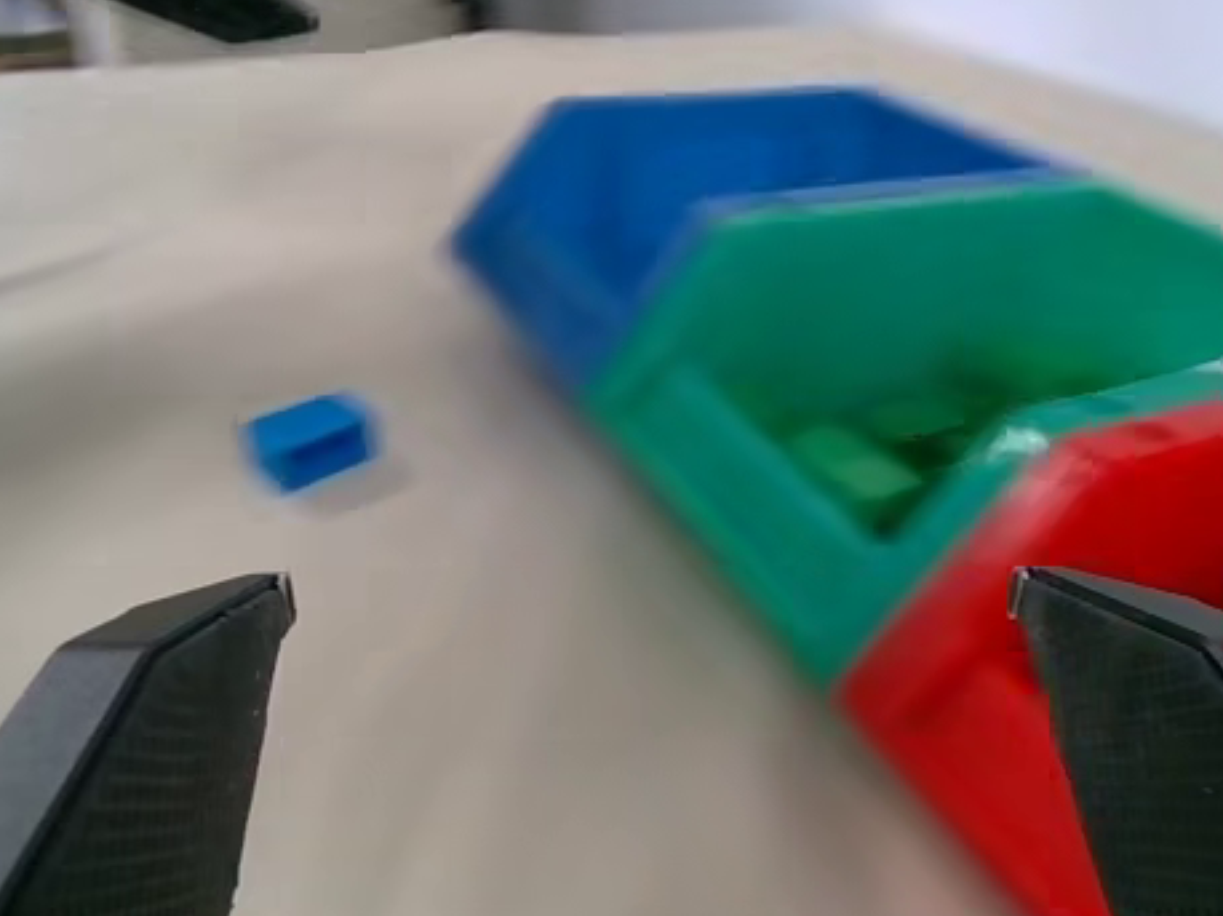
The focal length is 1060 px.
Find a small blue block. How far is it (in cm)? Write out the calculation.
Pixel: (311, 441)
Edges: (257, 462), (371, 416)
Span in pixels = √((371 − 257)² + (462 − 416)²) = 123 px
True span ≈ 3.4 cm
Depth = focal length × true span / span in pixels = 1060 × 3.4 / 123 = 29.3 cm
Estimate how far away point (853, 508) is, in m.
0.25
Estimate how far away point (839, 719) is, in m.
0.23
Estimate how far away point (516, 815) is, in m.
0.21
